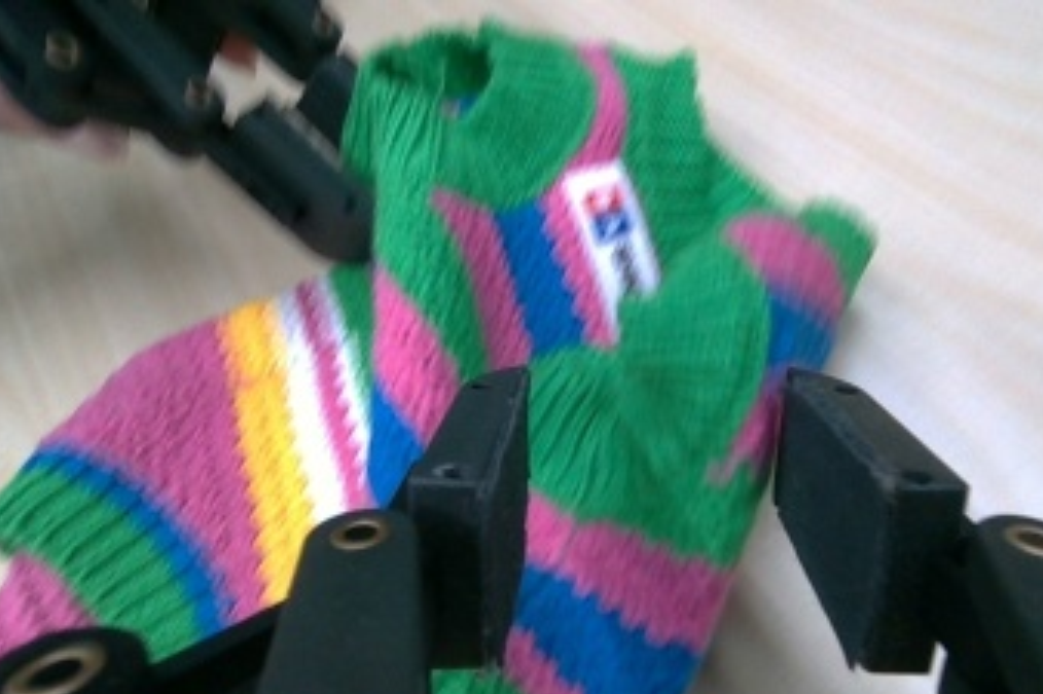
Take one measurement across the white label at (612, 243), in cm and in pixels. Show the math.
Real size: about 1.5 cm
Opposite edges: (588, 252), (646, 232)
Size in the image = sqrt((646 - 588)^2 + (252 - 232)^2) = 61 px
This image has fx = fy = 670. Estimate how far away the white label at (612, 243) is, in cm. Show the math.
Distance from the camera = focal length * real size / size in the image = 670 * 1.5 / 61 = 16.5 cm
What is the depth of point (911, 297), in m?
0.154
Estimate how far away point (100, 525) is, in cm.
15.4
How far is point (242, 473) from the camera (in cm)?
16.0
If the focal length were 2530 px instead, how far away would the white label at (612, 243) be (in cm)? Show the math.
Distance from the camera = focal length * real size / size in the image = 2530 * 1.5 / 61 = 62.2 cm
